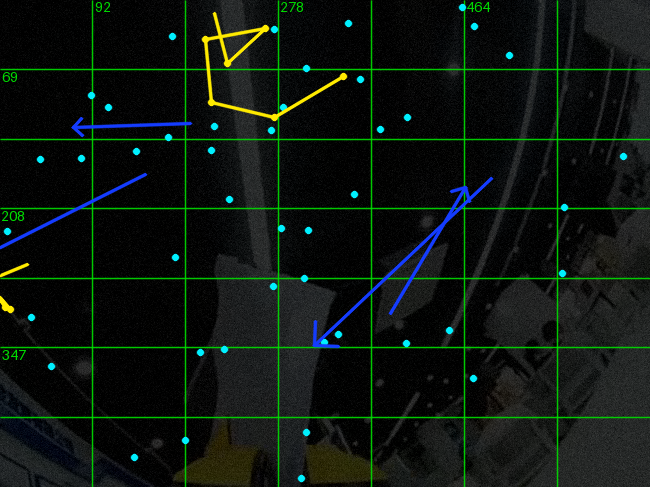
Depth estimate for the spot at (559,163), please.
~482 cm
